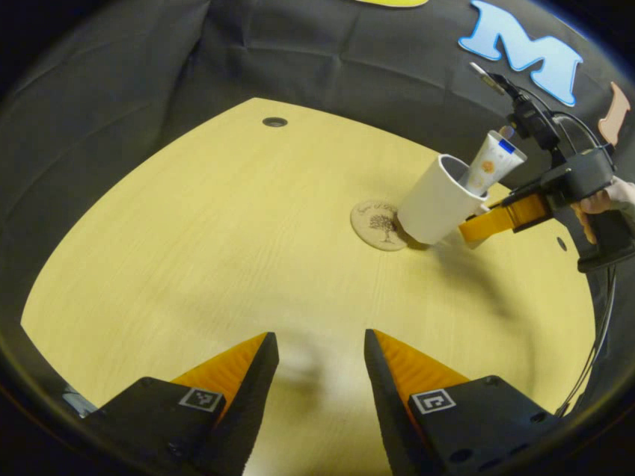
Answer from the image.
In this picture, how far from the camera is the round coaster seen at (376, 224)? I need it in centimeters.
36.1

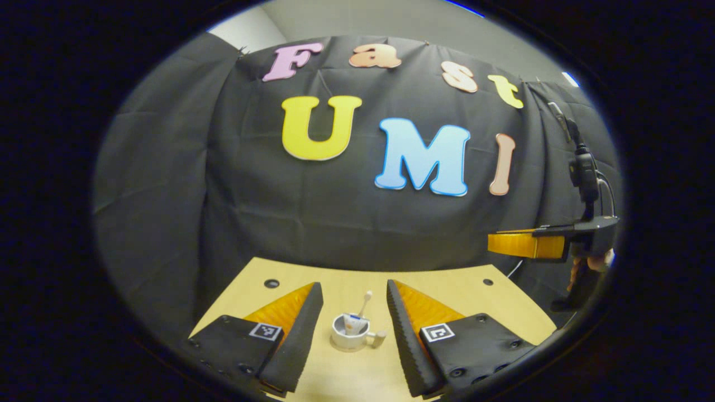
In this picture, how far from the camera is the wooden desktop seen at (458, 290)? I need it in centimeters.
53.1

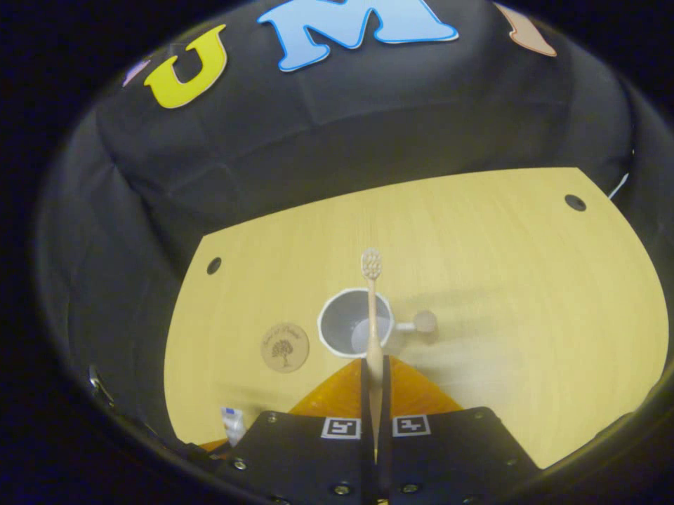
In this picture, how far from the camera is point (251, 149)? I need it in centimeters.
47.4

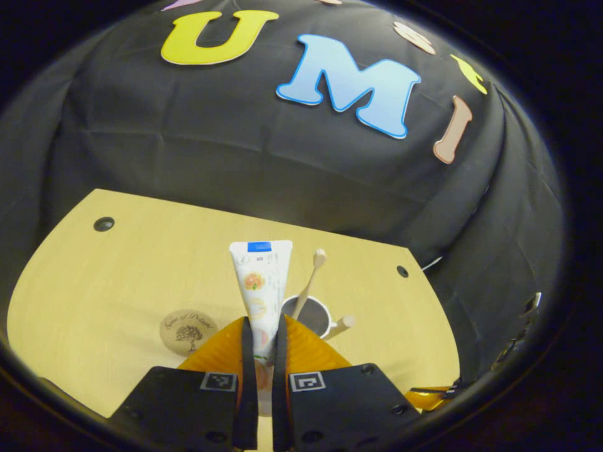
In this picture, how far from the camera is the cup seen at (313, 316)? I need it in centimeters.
28.2

